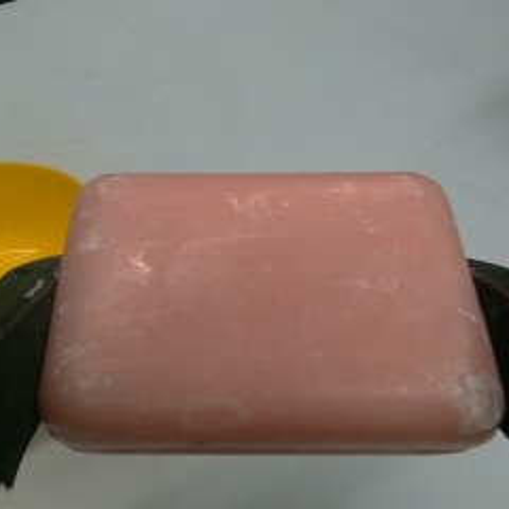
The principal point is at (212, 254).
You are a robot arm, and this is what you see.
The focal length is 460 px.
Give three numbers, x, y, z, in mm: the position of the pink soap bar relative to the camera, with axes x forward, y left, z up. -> (74, -9, -12)
